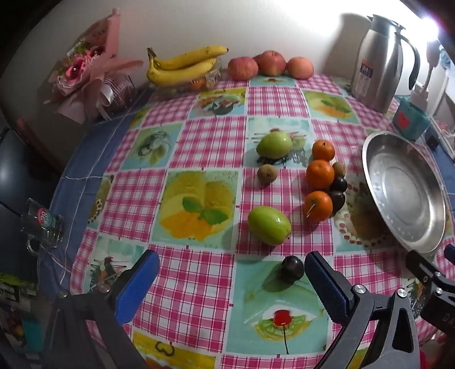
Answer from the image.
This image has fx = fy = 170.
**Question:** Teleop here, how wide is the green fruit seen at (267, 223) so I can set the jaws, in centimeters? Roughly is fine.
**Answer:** Maybe 5 cm.

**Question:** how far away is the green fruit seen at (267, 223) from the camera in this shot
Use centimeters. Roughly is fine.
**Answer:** That's 18 cm.

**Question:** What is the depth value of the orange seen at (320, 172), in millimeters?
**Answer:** That's 201 mm.

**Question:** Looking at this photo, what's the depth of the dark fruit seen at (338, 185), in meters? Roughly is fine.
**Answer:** 0.20 m from the camera.

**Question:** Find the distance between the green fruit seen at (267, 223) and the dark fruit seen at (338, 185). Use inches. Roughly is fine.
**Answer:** roughly 5 in

